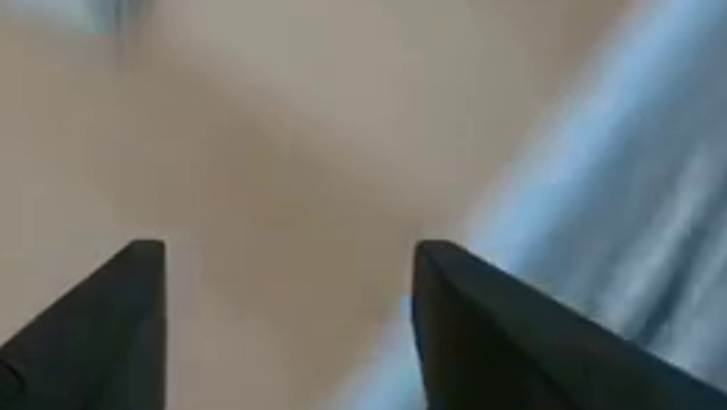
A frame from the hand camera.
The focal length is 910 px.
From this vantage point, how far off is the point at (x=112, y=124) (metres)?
0.222 m
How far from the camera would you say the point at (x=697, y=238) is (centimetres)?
19.6 cm
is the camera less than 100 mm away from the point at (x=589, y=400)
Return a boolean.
True
